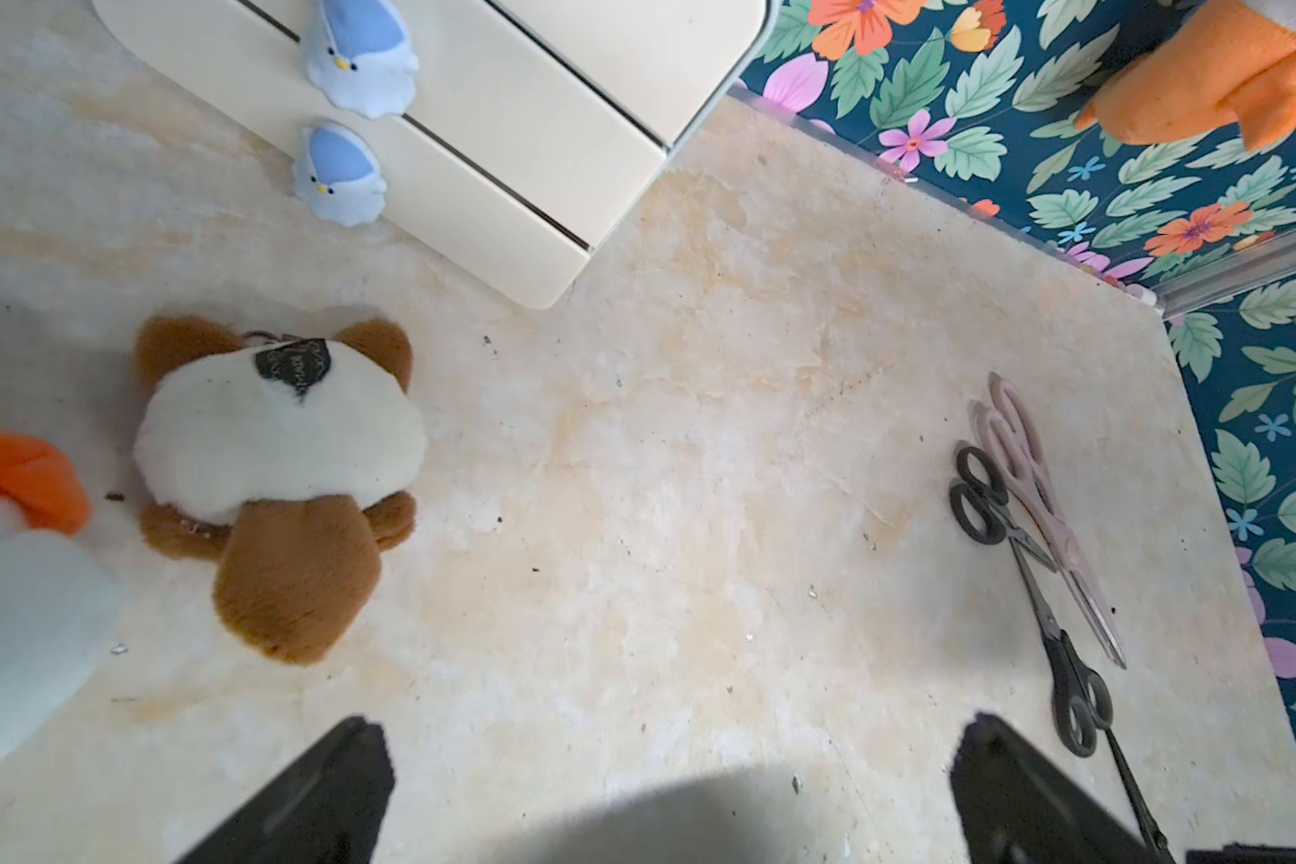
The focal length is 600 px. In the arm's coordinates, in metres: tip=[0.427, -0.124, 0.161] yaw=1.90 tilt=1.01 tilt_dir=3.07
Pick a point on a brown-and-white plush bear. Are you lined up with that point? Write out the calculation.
Brown-and-white plush bear: pixel (282, 439)
Where the gripper would land if lowered straight down: (461, 717)
Offset right in the image ≈ -0.069 m
Offset up in the image ≈ 0.068 m
Image right, in the arm's axes = (cos(yaw), sin(yaw)) = (cos(1.90), sin(1.90)) = (-0.323, 0.946)
Image up, in the arm's axes = (-sin(yaw), cos(yaw)) = (-0.946, -0.323)
Move = offset right × image right + offset up × image up = -0.069 × (-0.323, 0.946) + 0.068 × (-0.946, -0.323) = (-0.042, -0.087) m
Goal = tip + move = (0.427, -0.124) + (-0.042, -0.087) = (0.385, -0.211) m
Distance to move = √((-0.042)² + (-0.087)²) = 0.097 m
Lined up (within 0.02 m)? 0.097 ≥ 0.02, so no
